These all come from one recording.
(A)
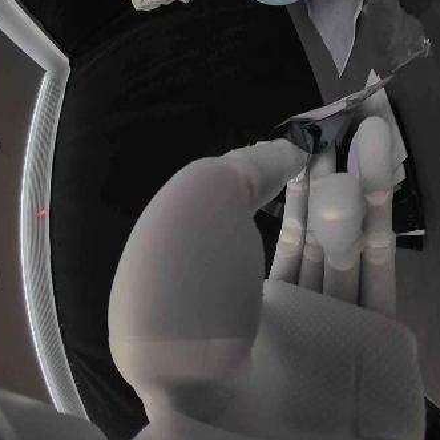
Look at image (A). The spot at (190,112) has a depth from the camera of 80 centimetres.
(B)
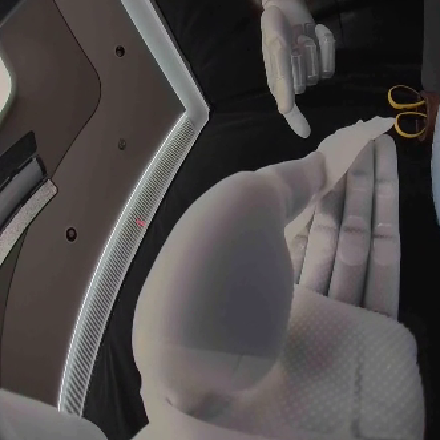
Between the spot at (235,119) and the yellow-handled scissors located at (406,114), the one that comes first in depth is the yellow-handled scissors located at (406,114).
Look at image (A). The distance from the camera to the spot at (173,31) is 84 centimetres.
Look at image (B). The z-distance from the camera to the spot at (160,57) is 115 centimetres.
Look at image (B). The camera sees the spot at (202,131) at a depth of 155 centimetres.
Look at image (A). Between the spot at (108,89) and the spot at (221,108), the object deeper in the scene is the spot at (108,89).
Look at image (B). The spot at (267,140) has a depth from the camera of 103 centimetres.
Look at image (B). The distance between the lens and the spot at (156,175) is 138 centimetres.
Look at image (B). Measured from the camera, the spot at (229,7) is 81 centimetres away.
